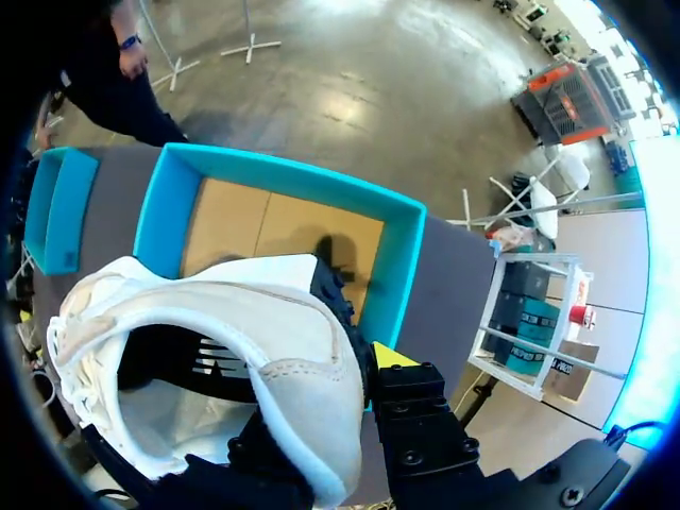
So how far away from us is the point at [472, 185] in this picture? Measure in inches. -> Approx. 55.8 inches.
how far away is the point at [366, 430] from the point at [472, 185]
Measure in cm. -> Approx. 161.5 centimeters.
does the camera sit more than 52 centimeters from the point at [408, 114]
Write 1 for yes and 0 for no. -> 1
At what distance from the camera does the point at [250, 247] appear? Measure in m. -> Approx. 0.351 meters.
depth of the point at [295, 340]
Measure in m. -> Approx. 0.071 meters.
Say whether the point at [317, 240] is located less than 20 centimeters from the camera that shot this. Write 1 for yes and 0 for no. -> 0
